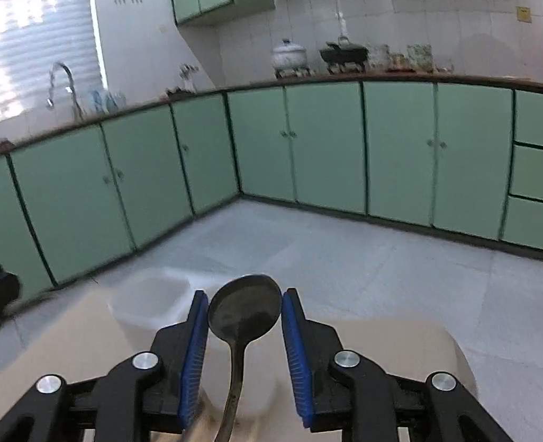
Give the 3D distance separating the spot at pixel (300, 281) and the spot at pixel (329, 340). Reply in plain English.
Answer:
Just about 4 feet.
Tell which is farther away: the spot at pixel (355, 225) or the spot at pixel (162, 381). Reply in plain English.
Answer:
The spot at pixel (355, 225) is further.
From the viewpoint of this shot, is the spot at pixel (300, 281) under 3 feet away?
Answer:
Nope
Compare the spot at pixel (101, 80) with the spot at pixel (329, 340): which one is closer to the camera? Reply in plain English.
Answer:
The spot at pixel (329, 340), by the look of it.
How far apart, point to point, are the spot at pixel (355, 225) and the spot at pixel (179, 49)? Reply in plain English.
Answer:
Approximately 6 feet.
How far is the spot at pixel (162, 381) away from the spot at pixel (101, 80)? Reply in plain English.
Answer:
About 7 feet, straight-line.
